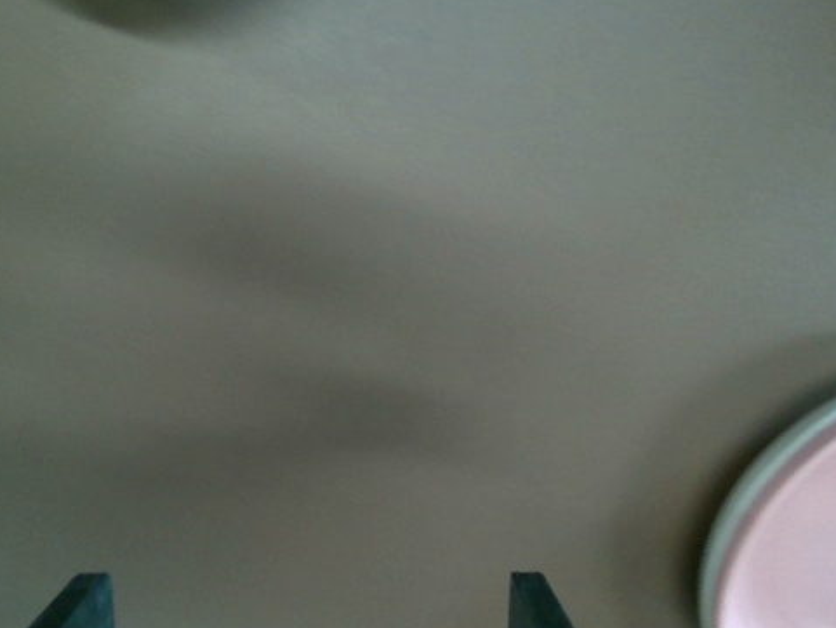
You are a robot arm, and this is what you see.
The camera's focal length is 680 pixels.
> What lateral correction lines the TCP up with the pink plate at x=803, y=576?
22.1 centimeters to the right
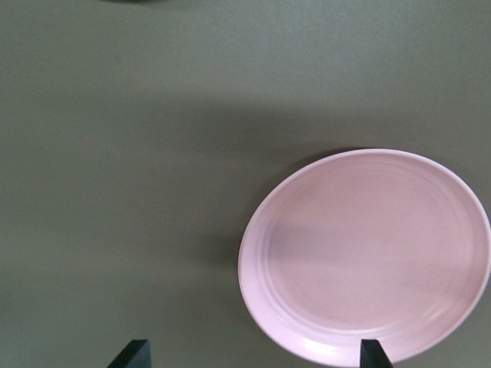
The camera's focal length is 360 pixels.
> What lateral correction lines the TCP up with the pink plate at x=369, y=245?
8.5 centimeters to the right
